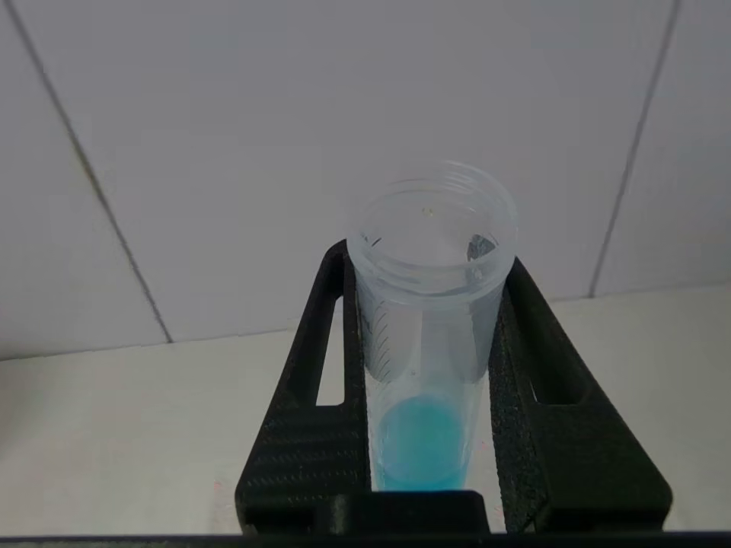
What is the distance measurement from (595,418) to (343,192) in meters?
0.320

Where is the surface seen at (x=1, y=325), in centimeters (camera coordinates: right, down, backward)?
(-31.8, 4.5, -43.7)

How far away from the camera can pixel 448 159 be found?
1.201 feet

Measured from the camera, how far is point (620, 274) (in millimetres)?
458

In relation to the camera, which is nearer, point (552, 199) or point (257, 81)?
point (257, 81)

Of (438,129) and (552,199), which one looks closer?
(438,129)

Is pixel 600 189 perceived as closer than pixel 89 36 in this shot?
No

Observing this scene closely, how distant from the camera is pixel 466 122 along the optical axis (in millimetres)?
349

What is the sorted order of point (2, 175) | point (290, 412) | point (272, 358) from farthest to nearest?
point (272, 358), point (2, 175), point (290, 412)

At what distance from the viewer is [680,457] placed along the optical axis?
0.347 m

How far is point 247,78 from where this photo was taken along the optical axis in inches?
12.49

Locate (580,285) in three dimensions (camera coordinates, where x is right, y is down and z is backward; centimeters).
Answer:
(20.6, 1.1, -46.3)

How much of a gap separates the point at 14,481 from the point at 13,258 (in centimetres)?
16.9

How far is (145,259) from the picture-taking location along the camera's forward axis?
0.403 metres

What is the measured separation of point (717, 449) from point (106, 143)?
485 millimetres

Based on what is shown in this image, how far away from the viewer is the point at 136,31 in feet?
0.964

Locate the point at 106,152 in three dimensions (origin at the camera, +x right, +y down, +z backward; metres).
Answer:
(-0.178, -0.084, -0.342)

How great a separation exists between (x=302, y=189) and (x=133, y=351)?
23.5cm

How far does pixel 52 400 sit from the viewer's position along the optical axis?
0.425 m

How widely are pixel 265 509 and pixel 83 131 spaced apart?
342 mm

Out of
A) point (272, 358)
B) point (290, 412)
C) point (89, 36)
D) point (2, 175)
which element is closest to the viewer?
point (290, 412)

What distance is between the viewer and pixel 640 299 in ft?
1.537

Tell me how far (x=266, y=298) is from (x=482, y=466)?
227 millimetres
